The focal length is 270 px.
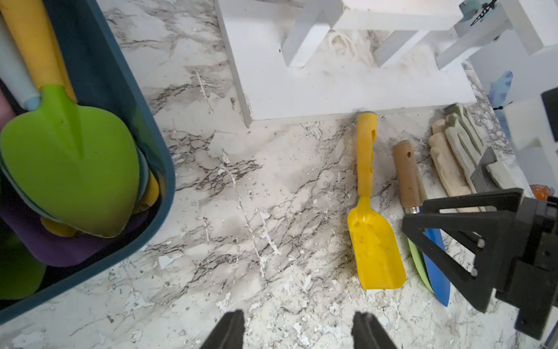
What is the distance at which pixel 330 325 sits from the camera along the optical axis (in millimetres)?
267

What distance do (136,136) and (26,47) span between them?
0.278 ft

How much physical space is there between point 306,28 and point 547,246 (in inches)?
10.26

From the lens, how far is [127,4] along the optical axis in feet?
0.923

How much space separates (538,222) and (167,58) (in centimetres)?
33.0

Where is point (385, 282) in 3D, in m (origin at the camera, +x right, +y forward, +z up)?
(0.116, 0.280, -0.110)

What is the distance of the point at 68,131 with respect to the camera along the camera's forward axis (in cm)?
20.2

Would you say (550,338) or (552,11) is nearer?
(552,11)

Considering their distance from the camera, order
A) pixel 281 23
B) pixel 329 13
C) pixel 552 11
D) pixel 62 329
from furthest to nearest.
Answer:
pixel 552 11, pixel 281 23, pixel 62 329, pixel 329 13

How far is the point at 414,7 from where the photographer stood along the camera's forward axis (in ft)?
0.635

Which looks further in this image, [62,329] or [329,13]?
[62,329]

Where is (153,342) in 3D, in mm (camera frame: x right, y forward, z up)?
(-94, 210, -119)

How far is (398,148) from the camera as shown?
347mm

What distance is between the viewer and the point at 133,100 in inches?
7.58

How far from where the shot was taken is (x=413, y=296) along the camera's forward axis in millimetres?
320

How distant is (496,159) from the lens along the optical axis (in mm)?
477

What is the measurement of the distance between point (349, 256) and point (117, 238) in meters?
0.226

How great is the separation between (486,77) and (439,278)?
1.758ft

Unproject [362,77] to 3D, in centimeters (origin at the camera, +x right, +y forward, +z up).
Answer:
(12.3, 37.6, 13.1)

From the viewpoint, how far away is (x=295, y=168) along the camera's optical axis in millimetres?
303

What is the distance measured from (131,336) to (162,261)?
5.2 cm

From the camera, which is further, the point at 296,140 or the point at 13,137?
the point at 296,140

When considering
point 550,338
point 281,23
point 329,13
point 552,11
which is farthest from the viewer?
point 550,338
